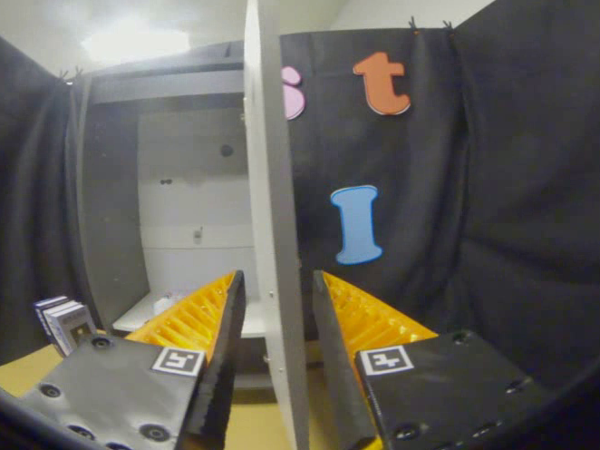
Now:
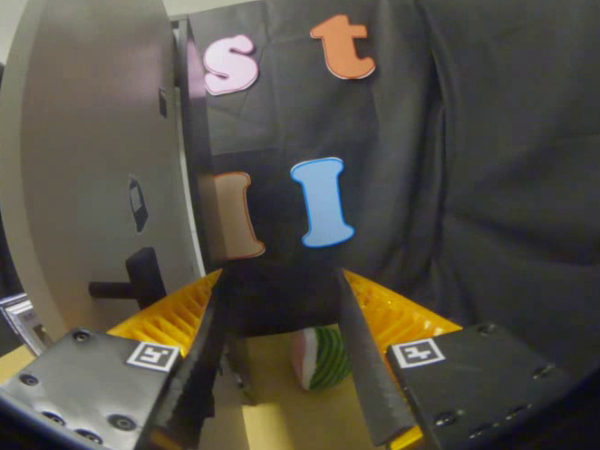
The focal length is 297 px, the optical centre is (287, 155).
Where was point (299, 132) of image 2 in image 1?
[339, 160]
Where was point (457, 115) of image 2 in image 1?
[480, 150]
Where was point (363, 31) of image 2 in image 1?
[401, 68]
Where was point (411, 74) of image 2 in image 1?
[442, 111]
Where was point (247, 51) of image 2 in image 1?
[295, 83]
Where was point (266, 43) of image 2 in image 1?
[312, 76]
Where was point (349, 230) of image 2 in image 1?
[378, 250]
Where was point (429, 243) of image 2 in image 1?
[448, 264]
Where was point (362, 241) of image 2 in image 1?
[389, 260]
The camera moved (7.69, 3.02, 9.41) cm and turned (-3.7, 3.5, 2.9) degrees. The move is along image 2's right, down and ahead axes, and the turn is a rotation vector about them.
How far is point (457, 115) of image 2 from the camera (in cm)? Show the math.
In image 1: (480, 150)
Lens distortion: too large to triangulate
Estimated depth ≈ 75.7 cm
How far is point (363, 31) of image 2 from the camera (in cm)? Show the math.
In image 1: (401, 68)
Lens distortion: too large to triangulate
Estimated depth ≈ 86.9 cm
